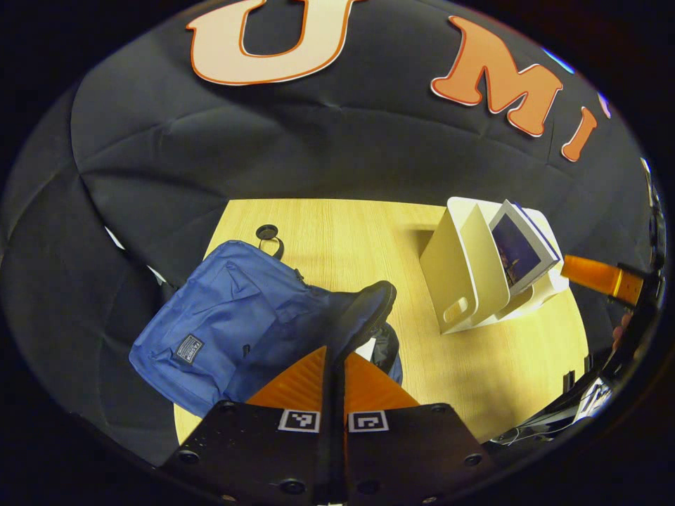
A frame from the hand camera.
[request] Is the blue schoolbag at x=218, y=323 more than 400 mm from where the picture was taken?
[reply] nope
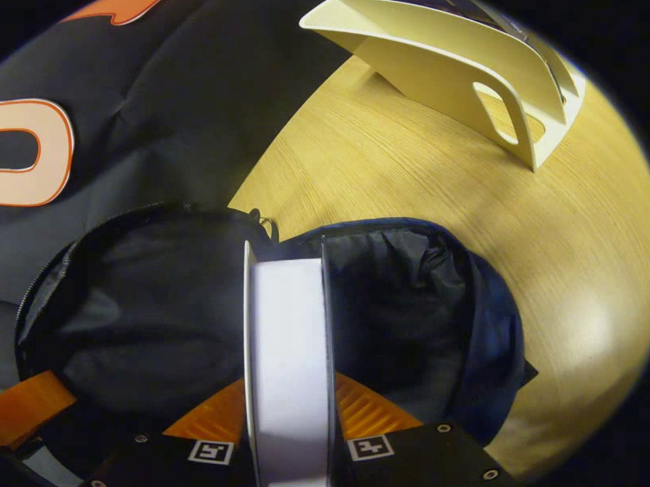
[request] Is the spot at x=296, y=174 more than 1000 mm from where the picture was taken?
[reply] nope
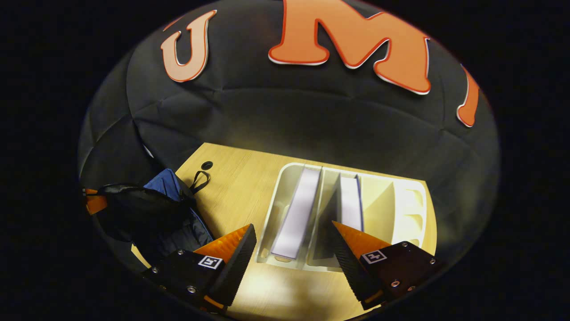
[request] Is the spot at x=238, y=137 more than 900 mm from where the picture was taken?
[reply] nope
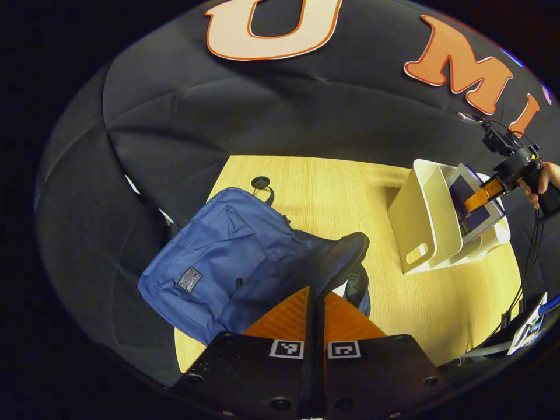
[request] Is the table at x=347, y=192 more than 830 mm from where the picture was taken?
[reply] nope
